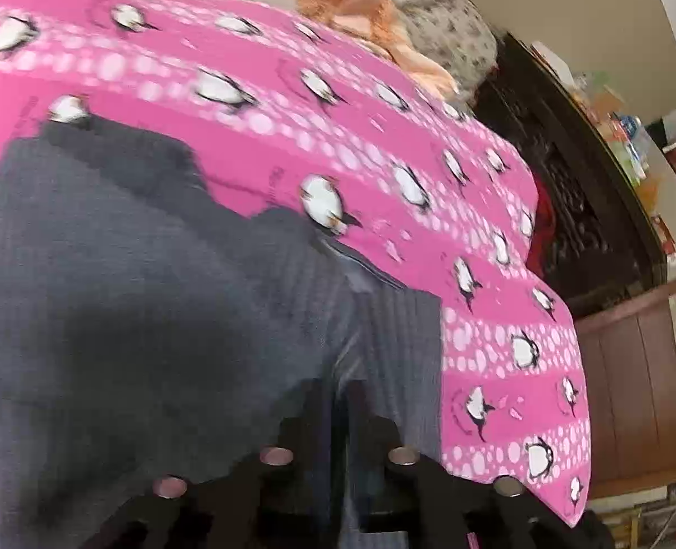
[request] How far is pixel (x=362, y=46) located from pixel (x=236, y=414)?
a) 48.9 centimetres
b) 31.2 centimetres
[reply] a
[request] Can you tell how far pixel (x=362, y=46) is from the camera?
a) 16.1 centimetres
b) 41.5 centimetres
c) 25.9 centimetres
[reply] b
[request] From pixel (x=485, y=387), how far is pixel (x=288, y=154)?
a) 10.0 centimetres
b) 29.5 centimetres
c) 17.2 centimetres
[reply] b
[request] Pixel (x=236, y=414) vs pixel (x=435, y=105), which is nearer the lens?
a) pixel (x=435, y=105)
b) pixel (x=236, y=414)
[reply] b
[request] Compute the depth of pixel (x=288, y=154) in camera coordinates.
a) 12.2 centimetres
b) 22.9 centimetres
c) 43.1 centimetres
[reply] b
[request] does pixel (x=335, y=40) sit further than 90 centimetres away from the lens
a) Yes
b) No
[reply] b
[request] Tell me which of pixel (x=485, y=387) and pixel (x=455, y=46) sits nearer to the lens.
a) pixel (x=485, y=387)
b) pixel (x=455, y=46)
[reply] a
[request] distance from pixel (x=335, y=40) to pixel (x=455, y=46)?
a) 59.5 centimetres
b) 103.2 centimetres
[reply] a
